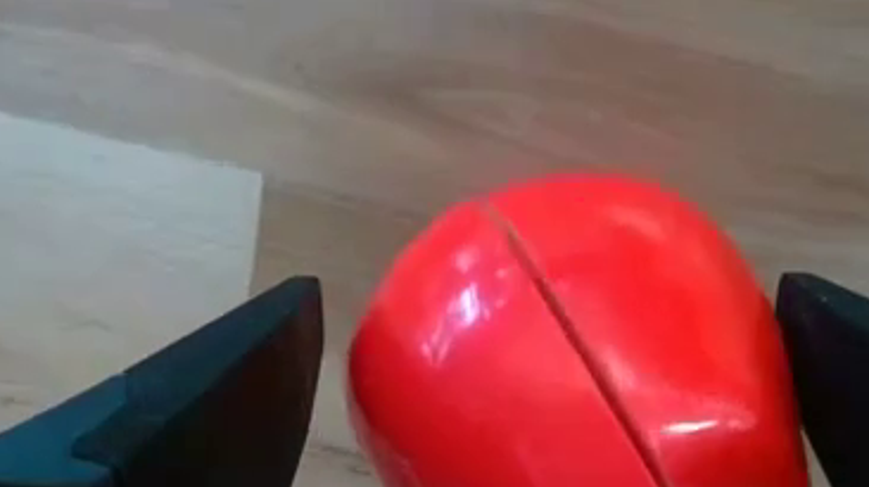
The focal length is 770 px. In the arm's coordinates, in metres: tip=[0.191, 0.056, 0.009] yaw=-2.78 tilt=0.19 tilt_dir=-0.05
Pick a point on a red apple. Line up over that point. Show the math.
Red apple: at (578, 376)
Going straight down, the gripper lands at: (562, 307)
Error right in the picture ≈ 0.003 m
Error up in the picture ≈ 0.003 m
Picture right, in the arm's axes = (cos(yaw), sin(yaw)) = (cos(-2.78), sin(-2.78)) = (-0.935, -0.354)
Picture up, in the arm's axes = (-sin(yaw), cos(yaw)) = (0.354, -0.935)
Move = error right · picture right + error up · picture up = 0.003 · (-0.935, -0.354) + 0.003 · (0.354, -0.935) = (-0.002, -0.004) m
Target = tip + move = (0.191, 0.056) + (-0.002, -0.004) = (0.189, 0.052) m
Distance to move = √((-0.002)² + (-0.004)²) = 0.004 m
Lined up already (within 0.02 m)? 0.004 < 0.02, so yes
